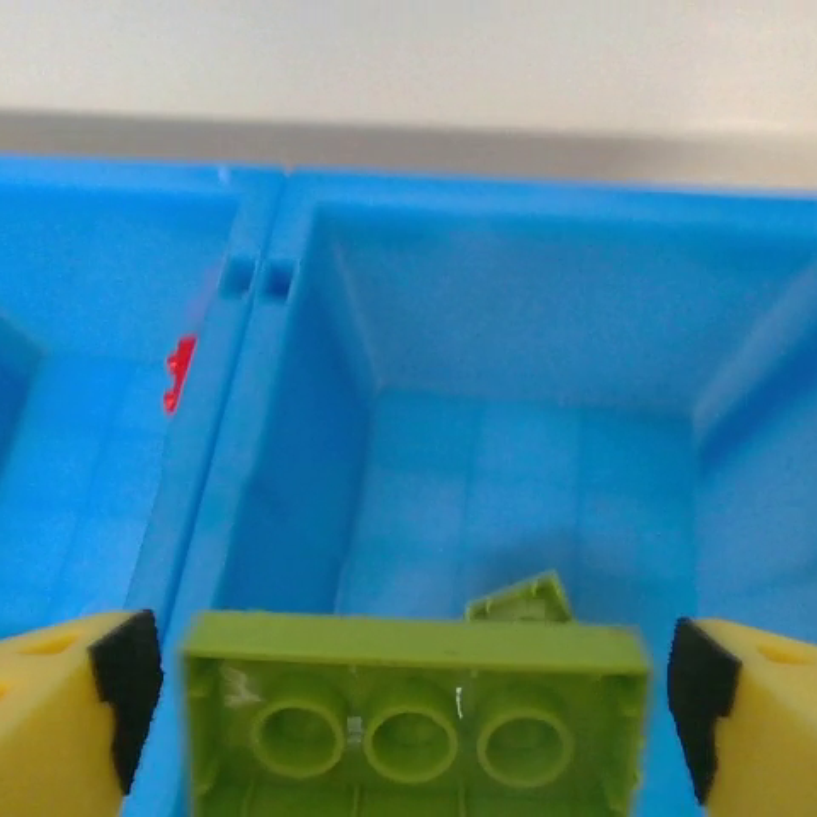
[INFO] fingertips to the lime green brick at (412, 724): 1.2cm.
